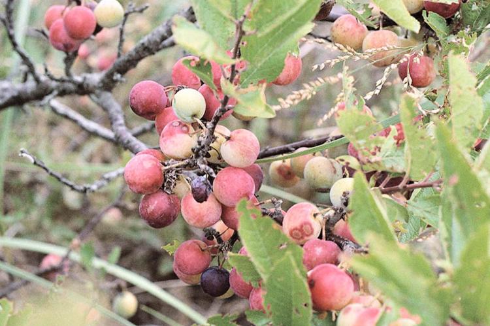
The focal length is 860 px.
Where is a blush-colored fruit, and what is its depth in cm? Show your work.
Position in the image: (330, 287)
Endpoints: (316, 266), (342, 307)
Size in pixels = sqrt((342 - 316)^2 + (307 - 266)^2) = 49 px
Physical size: about 1.9 cm
Distance from the camera = focal length * physical size / size in pixels = 860 * 1.9 / 49 = 33.3 cm
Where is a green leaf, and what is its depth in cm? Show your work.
Position in the image: (464, 102)
Endpoints: (458, 55), (468, 151)
Size in pixels = sqrt((468 - 458)^2 + (151 - 55)^2) = 97 px
Physical size: about 3.8 cm
Distance from the camera = focal length * physical size / size in pixels = 860 * 3.8 / 97 = 33.7 cm
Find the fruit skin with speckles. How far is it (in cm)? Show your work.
Position in the image: (302, 223)
Endpoints: (298, 244), (304, 202)
Size in pixels = sqrt((304 - 298)^2 + (244 - 202)^2) = 42 px
Physical size: about 1.9 cm
Distance from the camera = focal length * physical size / size in pixels = 860 * 1.9 / 42 = 38.9 cm
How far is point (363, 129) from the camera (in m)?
0.356
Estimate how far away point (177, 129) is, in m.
0.410
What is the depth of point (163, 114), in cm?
44.4
